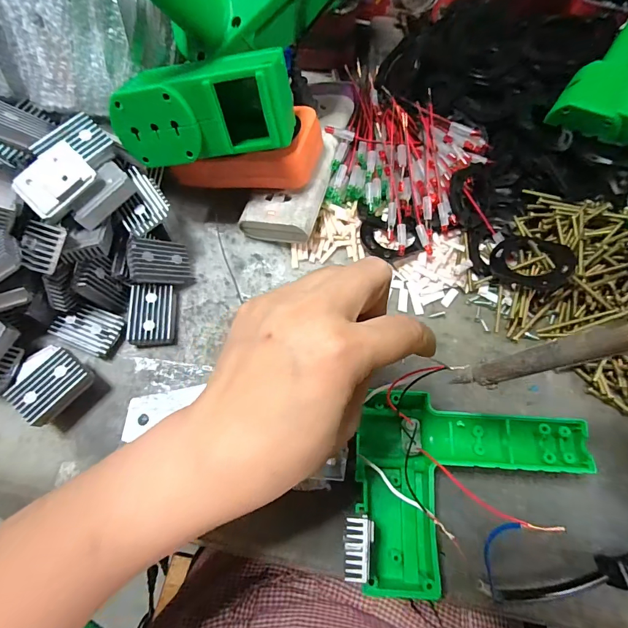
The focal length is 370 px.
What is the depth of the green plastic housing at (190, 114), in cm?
25.6
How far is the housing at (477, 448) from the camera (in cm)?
24.4
